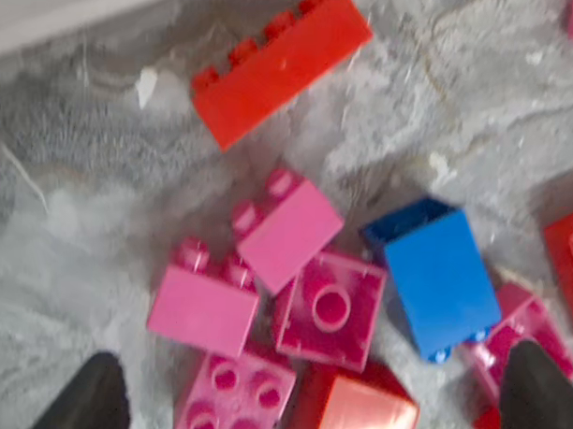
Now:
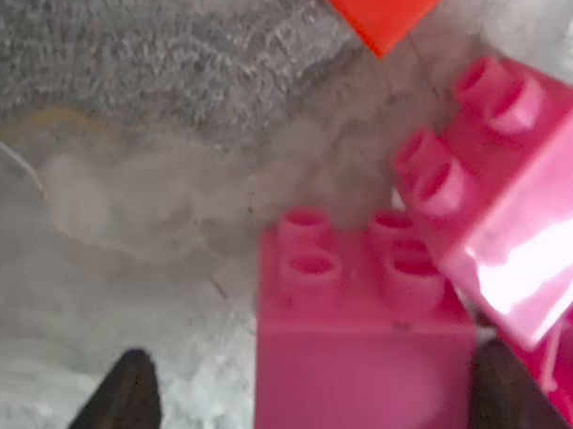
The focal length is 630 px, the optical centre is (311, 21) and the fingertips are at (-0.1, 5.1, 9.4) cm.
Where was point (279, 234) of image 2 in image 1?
[169, 250]
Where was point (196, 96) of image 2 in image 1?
[135, 168]
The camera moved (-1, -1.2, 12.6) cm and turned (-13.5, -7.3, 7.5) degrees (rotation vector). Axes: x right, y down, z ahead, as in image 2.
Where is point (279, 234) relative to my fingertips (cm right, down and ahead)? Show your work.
In image 1: (169, 250)
Lens distortion: small, but non-square pixels can throw off triangulation
Depth by eye ≈ 11.3 cm
Right of the camera ≈ -0.6 cm
Down from the camera ≈ 3.6 cm
From the fingertips = (right, down, depth) - fingertips = (-0.6, 3.6, 11.3) - (-0.1, 5.1, 9.4) = (-0.5, -1.5, 1.9) cm
Between the fingers? no
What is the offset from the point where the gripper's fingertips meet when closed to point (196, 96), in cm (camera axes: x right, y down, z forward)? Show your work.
In image 1: (135, 168)
Lens distortion: small, but non-square pixels can throw off triangulation
Depth by eye ≈ 11.5 cm
Right of the camera = (x - centre x) × depth / focal length = (196 - 311) × 11.5 / 630 = -2.1 cm
Down from the camera = (y - centre y) × depth / focal length = (96 - 21) × 11.5 / 630 = 1.4 cm
From the fingertips = (right, down, depth) - fingertips = (-2.1, 1.4, 11.5) - (-0.1, 5.1, 9.4) = (-2.0, -3.7, 2.1) cm
Between the fingers? no
